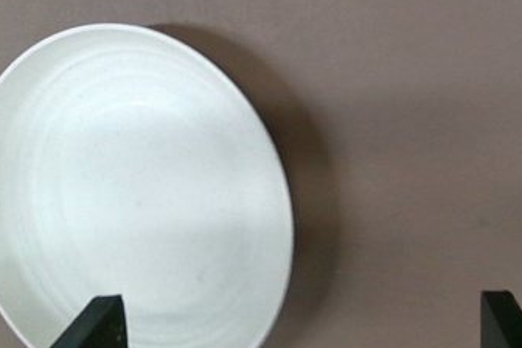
Q1. How far must the arm move sideways so the gripper is aligned with the plate seen at (125, 174)?
A1. Left by 10.8 centimeters

Q2. After a 20 centimeters push forward along its pointing axis, is the end effector still shy of the plate seen at (125, 174)? True or false?
A2. False

